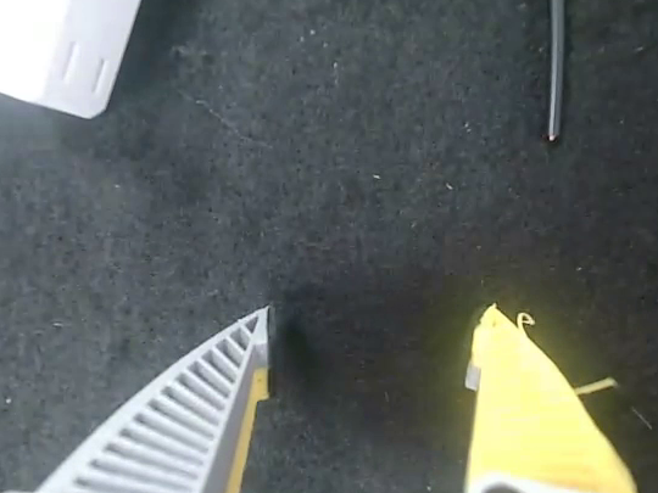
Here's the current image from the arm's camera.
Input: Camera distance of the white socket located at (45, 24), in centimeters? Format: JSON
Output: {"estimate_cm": 10.0}
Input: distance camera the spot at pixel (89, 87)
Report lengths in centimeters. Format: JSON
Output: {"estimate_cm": 11.4}
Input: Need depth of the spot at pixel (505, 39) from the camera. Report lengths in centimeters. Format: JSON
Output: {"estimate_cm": 11.4}
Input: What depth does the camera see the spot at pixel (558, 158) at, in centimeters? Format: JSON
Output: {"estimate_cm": 11.6}
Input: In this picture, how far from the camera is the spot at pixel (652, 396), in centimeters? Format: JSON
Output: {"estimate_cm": 12.1}
